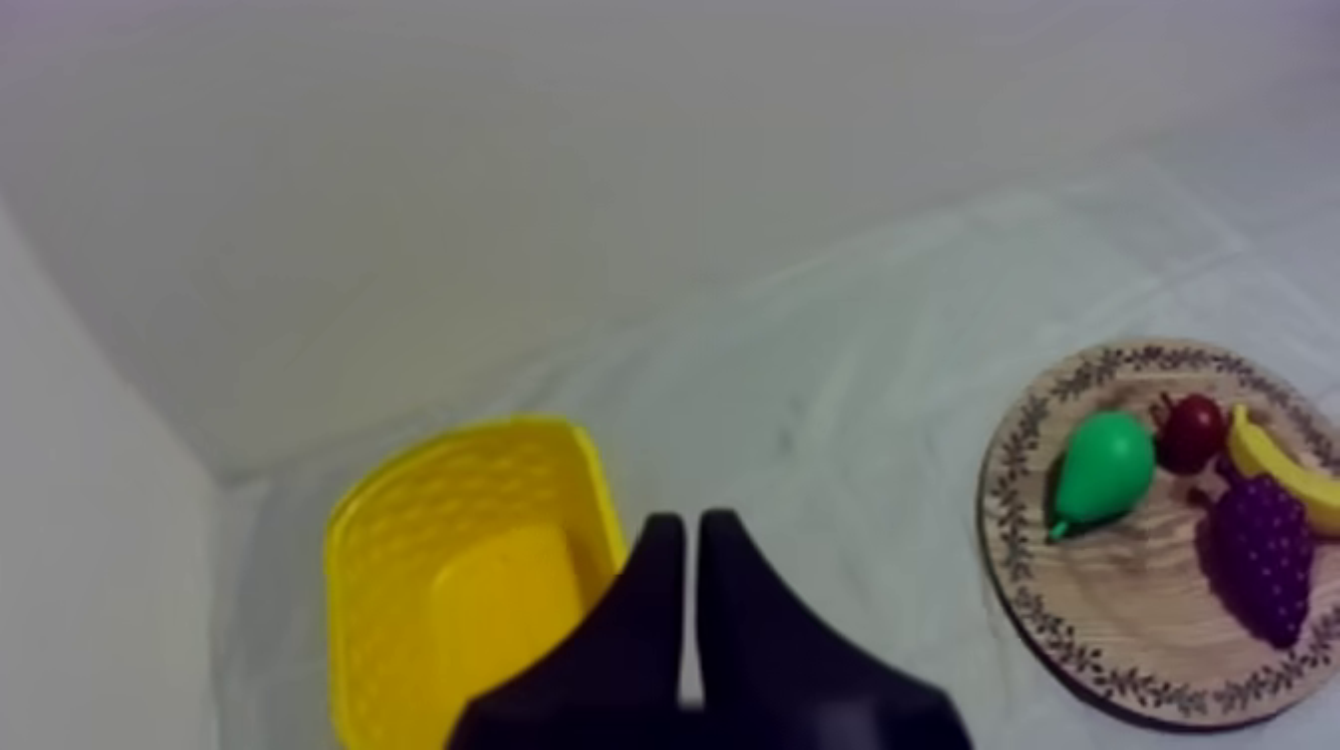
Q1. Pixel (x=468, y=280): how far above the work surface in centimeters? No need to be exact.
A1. 11 cm.

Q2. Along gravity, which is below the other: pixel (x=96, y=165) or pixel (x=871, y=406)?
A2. Pixel (x=871, y=406).

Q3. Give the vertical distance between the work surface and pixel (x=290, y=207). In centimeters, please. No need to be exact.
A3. 23 cm.

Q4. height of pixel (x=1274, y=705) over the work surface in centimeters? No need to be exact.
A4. 2 cm.

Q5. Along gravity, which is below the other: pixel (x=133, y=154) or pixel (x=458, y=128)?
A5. Pixel (x=458, y=128).

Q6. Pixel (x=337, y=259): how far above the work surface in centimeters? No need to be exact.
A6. 17 cm.

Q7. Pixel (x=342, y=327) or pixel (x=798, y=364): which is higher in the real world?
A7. Pixel (x=342, y=327).

